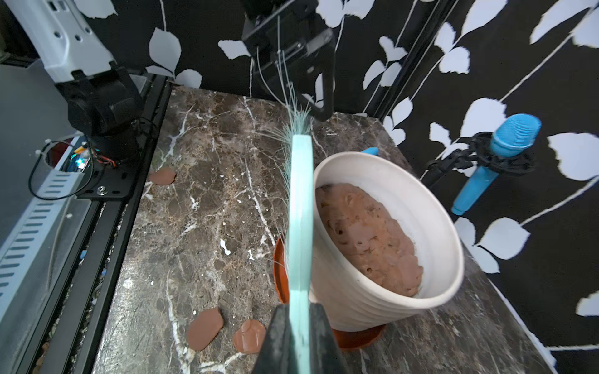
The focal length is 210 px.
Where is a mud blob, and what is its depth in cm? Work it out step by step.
Position in the image: (204, 328)
Edges: (194, 319), (214, 337)
Apparent size = √((214 − 194)² + (337 − 319)²) = 27 px
Physical size ≈ 3.4 cm
Depth = focal length × physical size / apparent size = 210 × 3.4 / 27 = 26.4 cm
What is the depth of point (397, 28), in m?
0.624
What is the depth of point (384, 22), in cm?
60.9
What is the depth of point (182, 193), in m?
0.389
